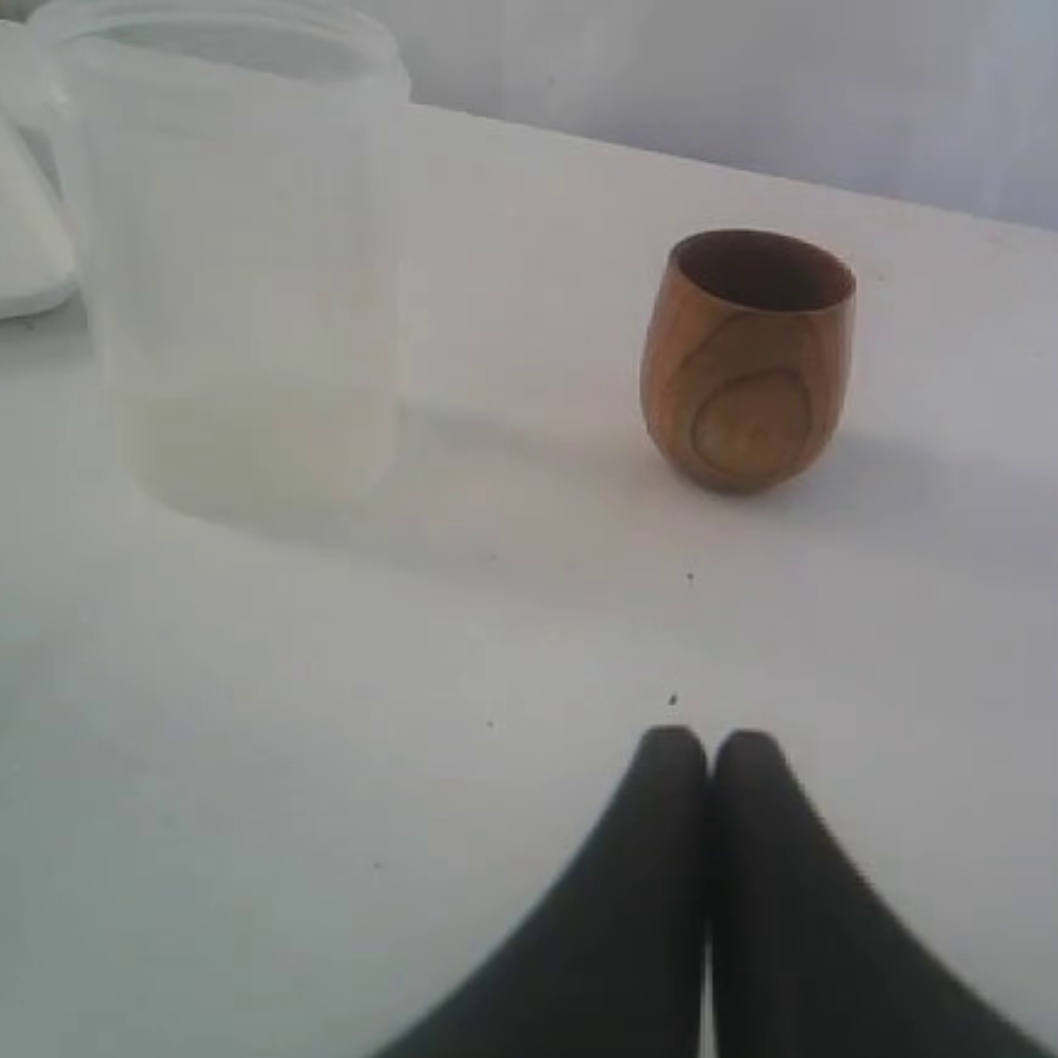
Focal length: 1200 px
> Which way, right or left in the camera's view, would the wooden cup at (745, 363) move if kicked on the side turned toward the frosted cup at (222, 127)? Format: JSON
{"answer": "right"}
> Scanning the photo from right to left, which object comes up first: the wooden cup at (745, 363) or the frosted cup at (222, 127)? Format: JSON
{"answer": "the wooden cup"}
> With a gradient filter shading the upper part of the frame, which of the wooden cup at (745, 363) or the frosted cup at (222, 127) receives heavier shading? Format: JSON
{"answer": "the frosted cup"}
